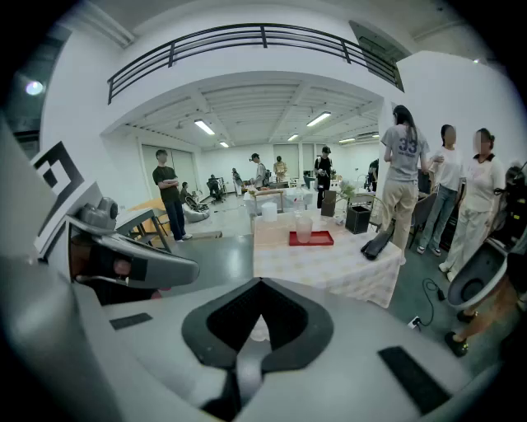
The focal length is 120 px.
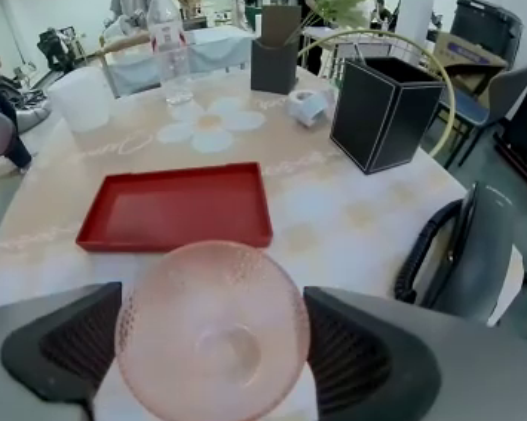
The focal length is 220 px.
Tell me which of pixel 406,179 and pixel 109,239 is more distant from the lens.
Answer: pixel 406,179
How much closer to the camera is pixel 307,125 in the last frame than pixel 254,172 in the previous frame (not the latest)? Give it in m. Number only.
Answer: 4.888
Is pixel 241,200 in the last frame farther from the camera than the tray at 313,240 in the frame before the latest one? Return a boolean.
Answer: False
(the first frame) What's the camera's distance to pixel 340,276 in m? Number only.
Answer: 0.330
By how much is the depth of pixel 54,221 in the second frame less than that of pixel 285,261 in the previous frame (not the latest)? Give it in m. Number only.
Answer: 0.232
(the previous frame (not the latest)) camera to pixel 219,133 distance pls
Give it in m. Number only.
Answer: 3.751
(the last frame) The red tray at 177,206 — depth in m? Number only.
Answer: 0.228
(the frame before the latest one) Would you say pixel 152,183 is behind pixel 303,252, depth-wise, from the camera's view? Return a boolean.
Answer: True
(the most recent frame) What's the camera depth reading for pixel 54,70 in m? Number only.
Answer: 2.287
